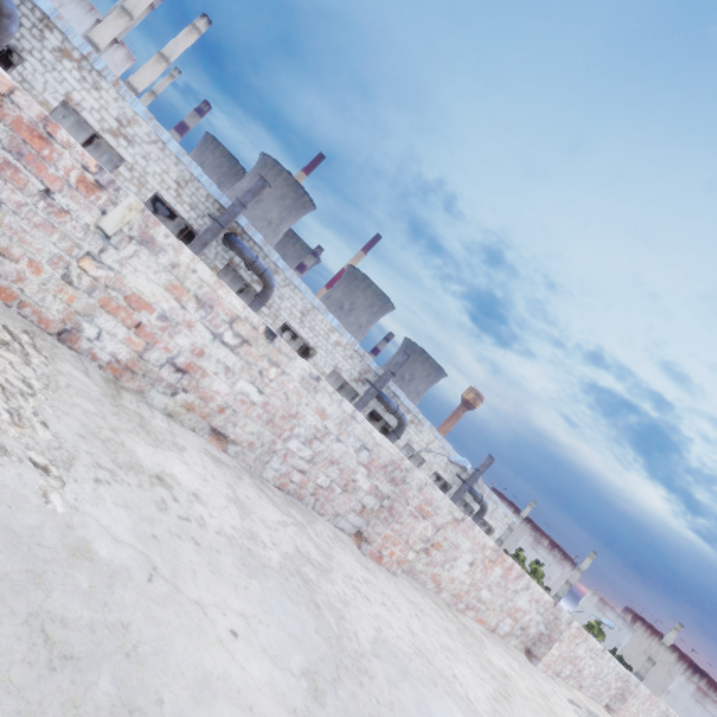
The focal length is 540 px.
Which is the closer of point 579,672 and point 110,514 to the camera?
point 110,514

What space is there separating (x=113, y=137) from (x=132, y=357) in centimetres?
1972

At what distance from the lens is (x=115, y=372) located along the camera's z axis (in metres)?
2.95

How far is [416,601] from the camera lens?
15.9ft

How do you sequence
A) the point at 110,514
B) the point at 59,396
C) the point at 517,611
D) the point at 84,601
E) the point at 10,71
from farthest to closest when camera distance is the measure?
1. the point at 10,71
2. the point at 517,611
3. the point at 59,396
4. the point at 110,514
5. the point at 84,601

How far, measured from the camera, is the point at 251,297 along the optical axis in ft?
149

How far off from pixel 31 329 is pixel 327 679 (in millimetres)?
2037

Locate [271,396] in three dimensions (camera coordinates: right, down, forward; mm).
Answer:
(-588, 233, 3607)

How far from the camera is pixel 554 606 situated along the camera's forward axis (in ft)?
25.2

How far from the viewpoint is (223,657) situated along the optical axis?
5.80ft

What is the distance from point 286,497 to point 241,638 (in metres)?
2.10

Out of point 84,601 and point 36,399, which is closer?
point 84,601

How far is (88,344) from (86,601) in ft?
5.57

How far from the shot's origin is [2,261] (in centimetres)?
240

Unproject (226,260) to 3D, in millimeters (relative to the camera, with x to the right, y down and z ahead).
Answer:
(-6016, -4522, 23631)

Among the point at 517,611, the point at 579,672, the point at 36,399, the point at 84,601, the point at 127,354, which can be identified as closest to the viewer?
the point at 84,601

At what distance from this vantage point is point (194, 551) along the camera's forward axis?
216 cm

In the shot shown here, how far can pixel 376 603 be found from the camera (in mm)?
3751

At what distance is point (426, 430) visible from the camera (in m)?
36.6

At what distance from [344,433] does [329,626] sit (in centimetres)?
158

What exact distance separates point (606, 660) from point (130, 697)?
1055cm

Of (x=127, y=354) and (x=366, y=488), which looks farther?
(x=366, y=488)

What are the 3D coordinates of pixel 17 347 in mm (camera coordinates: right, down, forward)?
(-1464, -54, 2235)
